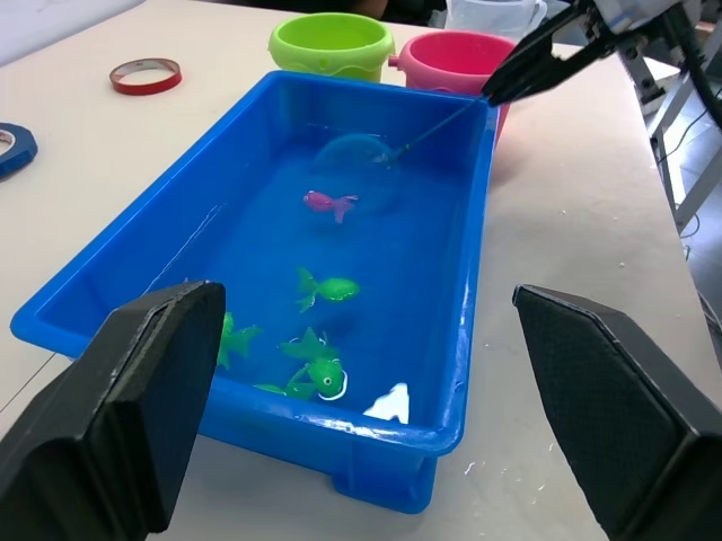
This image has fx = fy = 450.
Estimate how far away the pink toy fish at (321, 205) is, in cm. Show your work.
True span ≈ 3.4 cm
Edge pixels: (306, 204), (350, 209)
Span in the image = √((350 − 306)² + (209 − 204)²) = 44 px
Depth = focal length × true span / span in the image = 450 × 3.4 / 44 = 34.8 cm
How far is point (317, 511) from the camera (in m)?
0.200
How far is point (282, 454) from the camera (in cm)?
20.7
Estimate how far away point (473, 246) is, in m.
0.227
